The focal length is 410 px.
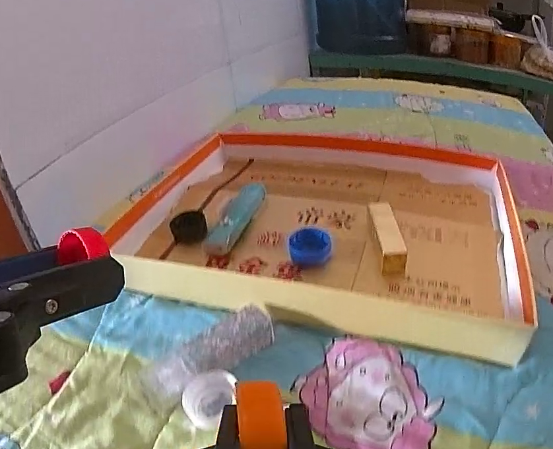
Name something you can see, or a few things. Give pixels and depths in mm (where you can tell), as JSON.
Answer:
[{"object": "clear ribbed container", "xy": [216, 353]}, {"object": "red cap", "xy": [82, 245], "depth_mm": 155}, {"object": "clear lid", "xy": [209, 395]}, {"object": "orange cap", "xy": [262, 428], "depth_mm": 89}]

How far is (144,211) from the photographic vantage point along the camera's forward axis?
0.34 metres

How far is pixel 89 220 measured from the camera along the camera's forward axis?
384 millimetres

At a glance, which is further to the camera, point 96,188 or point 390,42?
point 390,42

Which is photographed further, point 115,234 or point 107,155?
point 107,155

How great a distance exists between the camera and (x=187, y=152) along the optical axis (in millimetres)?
522

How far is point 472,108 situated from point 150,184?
529 millimetres

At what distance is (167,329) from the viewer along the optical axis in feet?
0.80

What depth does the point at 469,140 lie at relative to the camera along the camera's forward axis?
48.7 cm

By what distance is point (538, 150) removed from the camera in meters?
0.47

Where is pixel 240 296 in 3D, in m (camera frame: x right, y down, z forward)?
(-0.022, 0.043, 0.242)

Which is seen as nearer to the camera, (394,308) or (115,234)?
(394,308)

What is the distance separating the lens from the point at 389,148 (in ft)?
1.28

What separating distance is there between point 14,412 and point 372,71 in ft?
3.63

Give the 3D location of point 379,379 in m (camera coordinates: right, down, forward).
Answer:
(0.055, 0.079, 0.196)

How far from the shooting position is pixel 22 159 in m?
0.30

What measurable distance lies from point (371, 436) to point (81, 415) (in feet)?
0.53

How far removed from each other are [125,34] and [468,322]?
436 millimetres
